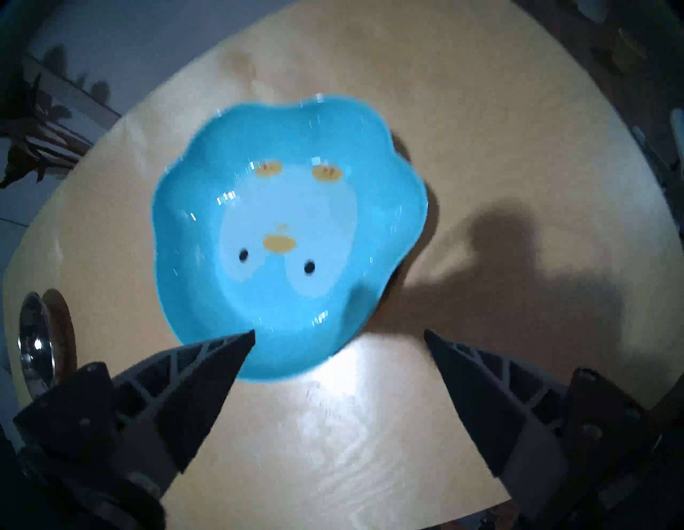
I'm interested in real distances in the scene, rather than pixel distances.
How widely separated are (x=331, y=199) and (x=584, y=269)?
0.22 meters

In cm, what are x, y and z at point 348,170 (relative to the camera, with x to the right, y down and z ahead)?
(0.9, -8.4, 22.9)

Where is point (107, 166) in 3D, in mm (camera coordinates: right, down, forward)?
(-343, -146, 326)

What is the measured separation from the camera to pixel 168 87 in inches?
12.42

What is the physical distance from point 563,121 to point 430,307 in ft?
0.70

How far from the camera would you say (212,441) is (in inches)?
9.11

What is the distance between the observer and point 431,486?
18.4cm

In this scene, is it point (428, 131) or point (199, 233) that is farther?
point (199, 233)

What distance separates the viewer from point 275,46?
0.28 meters

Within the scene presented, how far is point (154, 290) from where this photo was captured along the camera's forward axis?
27.0 centimetres

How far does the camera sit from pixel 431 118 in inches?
8.83

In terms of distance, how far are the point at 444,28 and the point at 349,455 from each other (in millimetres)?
429

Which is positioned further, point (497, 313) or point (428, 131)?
point (428, 131)

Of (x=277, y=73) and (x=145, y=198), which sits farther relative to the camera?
(x=145, y=198)

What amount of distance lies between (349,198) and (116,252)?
0.990ft

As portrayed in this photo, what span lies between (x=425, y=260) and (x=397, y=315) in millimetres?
50

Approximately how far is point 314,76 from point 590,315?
0.34 m

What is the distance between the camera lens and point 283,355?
20.3 centimetres

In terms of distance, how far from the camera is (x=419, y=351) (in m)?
0.20

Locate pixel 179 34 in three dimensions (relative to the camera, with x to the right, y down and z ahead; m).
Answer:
(-0.790, -1.143, 1.015)

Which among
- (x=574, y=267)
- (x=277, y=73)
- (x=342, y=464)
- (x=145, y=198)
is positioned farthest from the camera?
(x=145, y=198)

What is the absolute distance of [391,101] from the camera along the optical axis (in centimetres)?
23.6

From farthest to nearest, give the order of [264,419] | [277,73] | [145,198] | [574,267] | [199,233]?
1. [145,198]
2. [277,73]
3. [199,233]
4. [264,419]
5. [574,267]
